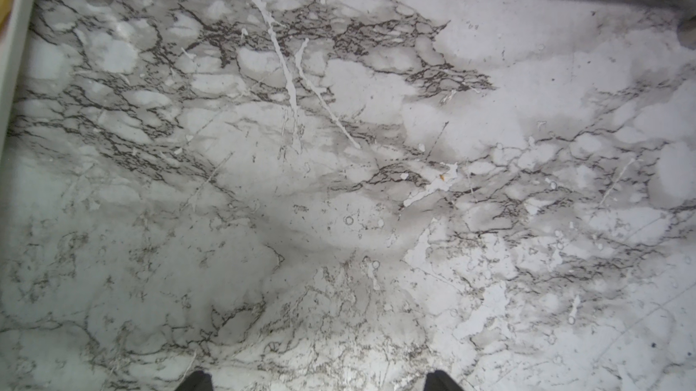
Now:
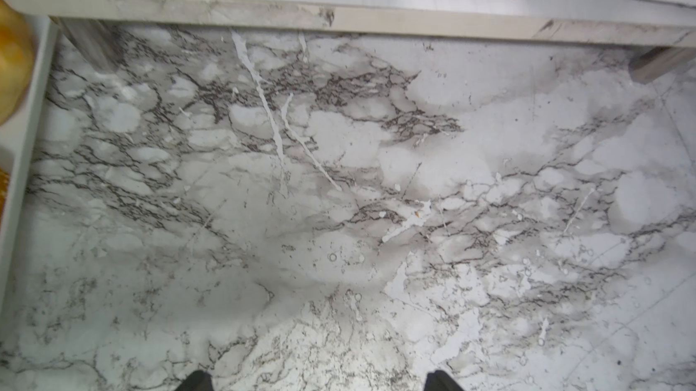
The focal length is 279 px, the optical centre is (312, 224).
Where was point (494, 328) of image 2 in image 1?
[522, 304]
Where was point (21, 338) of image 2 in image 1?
[4, 294]
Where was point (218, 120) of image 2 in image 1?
[224, 64]
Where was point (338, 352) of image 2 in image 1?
[353, 323]
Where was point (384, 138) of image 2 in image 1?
[408, 93]
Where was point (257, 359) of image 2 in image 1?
[264, 327]
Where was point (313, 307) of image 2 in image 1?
[326, 274]
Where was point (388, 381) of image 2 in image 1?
[407, 355]
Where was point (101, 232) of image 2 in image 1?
[94, 183]
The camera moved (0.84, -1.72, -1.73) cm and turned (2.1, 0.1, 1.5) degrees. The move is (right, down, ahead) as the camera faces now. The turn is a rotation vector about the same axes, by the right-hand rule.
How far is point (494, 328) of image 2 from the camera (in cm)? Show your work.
In image 1: (522, 304)
Lens distortion: small, but non-square pixels can throw off triangulation
Depth ≈ 19.4 cm
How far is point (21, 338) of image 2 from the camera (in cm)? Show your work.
In image 1: (4, 294)
Lens distortion: small, but non-square pixels can throw off triangulation
Depth ≈ 15.6 cm
